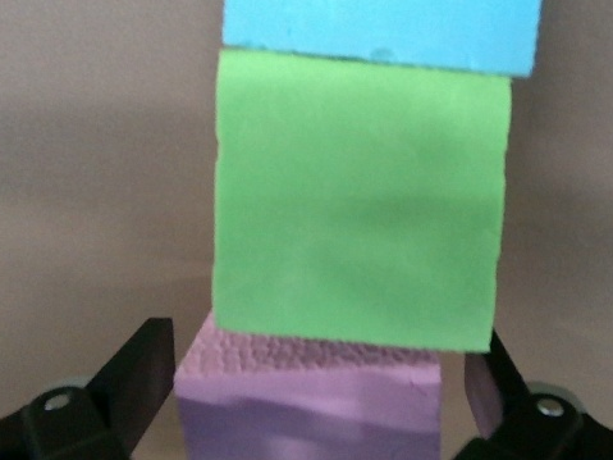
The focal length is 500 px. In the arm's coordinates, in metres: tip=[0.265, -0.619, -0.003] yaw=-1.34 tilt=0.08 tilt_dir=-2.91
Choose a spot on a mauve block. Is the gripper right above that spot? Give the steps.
Mauve block: at (310, 423)
Where the gripper would land: (321, 341)
Gap right in the image ≈ 0.001 m
Gap up in the image ≈ 0.011 m (measured in the arm's xy plane; from this camera angle, the point appears below the landing spot)
Image right, in the arm's axes = (cos(yaw), sin(yaw)) = (cos(-1.34), sin(-1.34)) = (0.229, -0.973)
Image up, in the arm's axes = (-sin(yaw), cos(yaw)) = (0.973, 0.229)
Move = gap right * image right + gap up * image up = 0.001 * (0.229, -0.973) + 0.011 * (0.973, 0.229) = (0.011, 0.002) m
Goal = tip + move = (0.265, -0.619) + (0.011, 0.002) = (0.276, -0.617) m
Length of the move = sqrt(0.011^2 + 0.002^2) = 0.011 m
Lined up (within 0.02 m)? 0.011 < 0.02, so yes
